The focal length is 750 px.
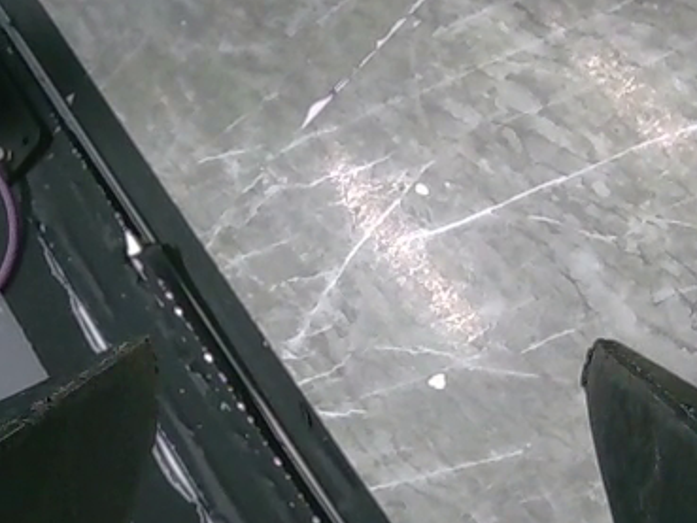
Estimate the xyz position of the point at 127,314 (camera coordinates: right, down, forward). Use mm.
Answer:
(-148, 36, 510)

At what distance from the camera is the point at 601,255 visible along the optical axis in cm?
36.8

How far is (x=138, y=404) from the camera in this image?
0.14 meters

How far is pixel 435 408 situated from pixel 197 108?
0.826ft

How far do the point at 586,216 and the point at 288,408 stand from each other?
0.685ft

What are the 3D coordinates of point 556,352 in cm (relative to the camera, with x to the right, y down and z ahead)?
(10.7, 4.7, 37.5)

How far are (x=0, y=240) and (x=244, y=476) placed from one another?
0.27m

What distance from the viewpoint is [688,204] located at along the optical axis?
0.35 meters

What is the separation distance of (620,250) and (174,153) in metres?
0.30

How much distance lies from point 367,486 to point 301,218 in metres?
0.16

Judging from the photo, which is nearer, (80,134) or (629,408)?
(629,408)

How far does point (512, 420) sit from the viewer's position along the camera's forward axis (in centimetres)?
38.4

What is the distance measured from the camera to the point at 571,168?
1.242 ft

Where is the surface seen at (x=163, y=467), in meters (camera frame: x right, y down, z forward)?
(-0.117, 0.131, 0.482)

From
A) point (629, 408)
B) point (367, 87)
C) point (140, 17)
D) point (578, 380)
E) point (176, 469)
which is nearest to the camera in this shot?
point (629, 408)

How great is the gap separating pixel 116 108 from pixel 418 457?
1.050 ft

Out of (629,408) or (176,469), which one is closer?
(629,408)

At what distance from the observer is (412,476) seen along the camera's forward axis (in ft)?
1.34

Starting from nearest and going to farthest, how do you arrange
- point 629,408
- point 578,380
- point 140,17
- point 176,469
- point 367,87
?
1. point 629,408
2. point 578,380
3. point 367,87
4. point 176,469
5. point 140,17

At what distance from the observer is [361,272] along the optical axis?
0.43 m

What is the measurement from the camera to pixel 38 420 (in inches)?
4.09

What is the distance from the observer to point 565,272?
37.6 cm
